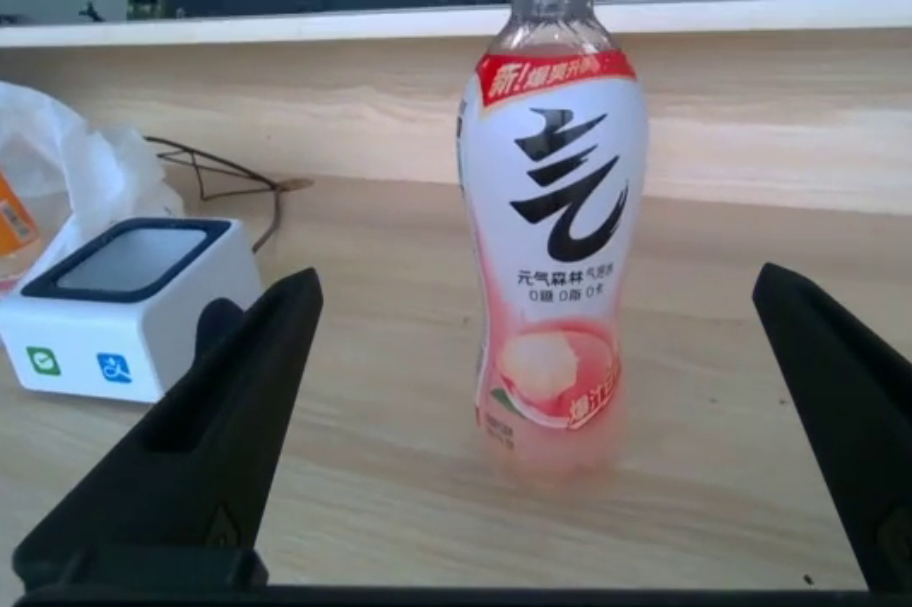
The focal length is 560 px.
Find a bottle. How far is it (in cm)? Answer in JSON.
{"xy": [555, 108], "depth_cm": 16.2}
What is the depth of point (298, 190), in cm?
60.0
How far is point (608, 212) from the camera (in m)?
0.180
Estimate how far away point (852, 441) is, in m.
0.088
